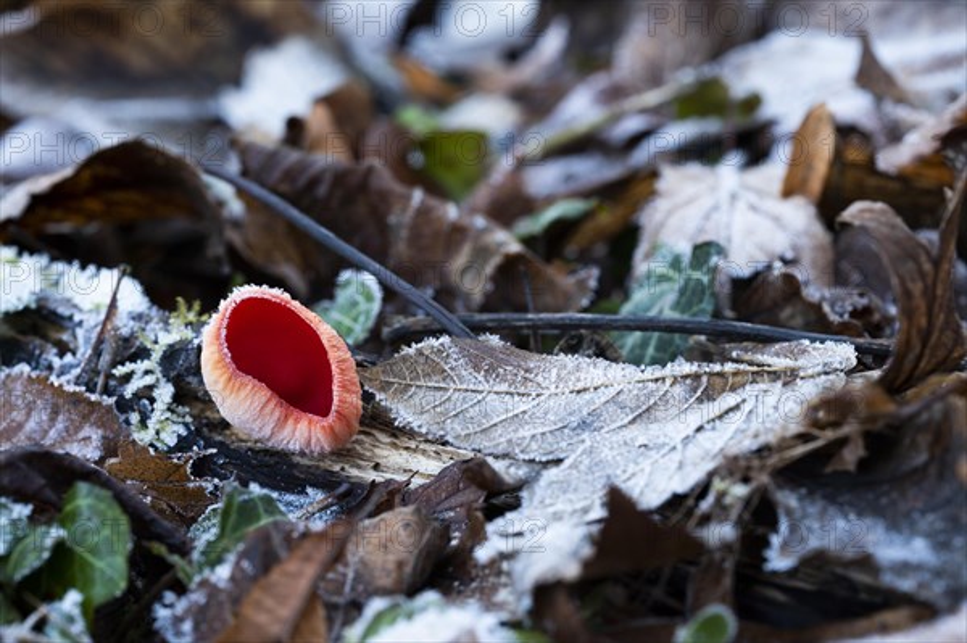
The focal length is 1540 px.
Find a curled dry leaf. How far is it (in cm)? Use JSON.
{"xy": [397, 234], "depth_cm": 36.8}
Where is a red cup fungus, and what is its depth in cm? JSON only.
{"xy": [281, 373], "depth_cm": 28.4}
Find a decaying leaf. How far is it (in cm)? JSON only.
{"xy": [598, 426], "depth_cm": 26.7}
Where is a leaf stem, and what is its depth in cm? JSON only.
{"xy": [626, 323], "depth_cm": 29.2}
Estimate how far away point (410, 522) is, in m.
0.25
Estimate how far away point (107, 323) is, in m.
0.30
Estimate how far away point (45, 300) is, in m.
0.31
